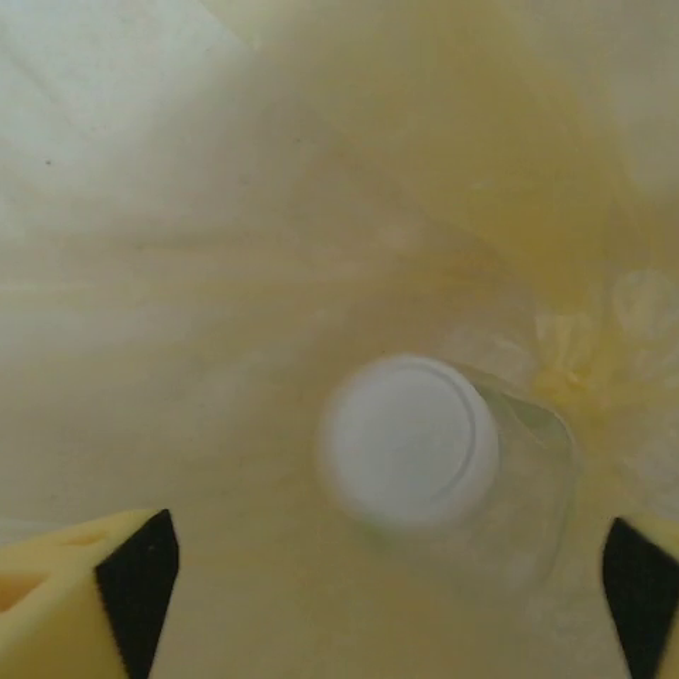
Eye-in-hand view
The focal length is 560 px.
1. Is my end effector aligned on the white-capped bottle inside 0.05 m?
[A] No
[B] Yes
A
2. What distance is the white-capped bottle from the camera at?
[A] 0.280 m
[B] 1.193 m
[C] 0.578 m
A
